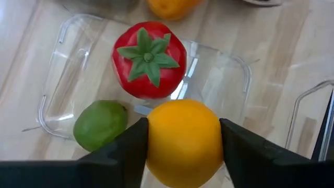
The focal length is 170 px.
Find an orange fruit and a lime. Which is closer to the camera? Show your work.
Orange fruit: at (183, 137), depth ≈ 8.5 cm
Lime: at (100, 124), depth ≈ 15.0 cm
Depths: 8.5 < 15.0
Closer: orange fruit
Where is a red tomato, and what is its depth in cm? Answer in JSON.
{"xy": [150, 59], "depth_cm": 13.1}
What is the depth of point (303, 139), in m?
0.21
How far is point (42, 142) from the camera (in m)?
0.19
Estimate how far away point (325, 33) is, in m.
0.21
